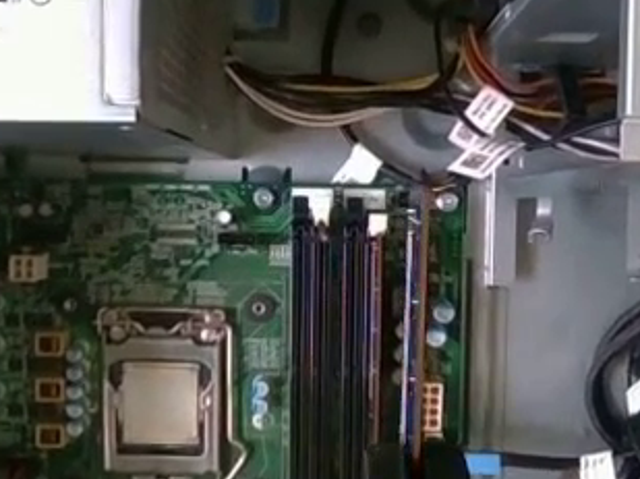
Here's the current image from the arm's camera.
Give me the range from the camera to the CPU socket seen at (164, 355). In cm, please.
32.3 centimeters

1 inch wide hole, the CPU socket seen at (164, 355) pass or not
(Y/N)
N

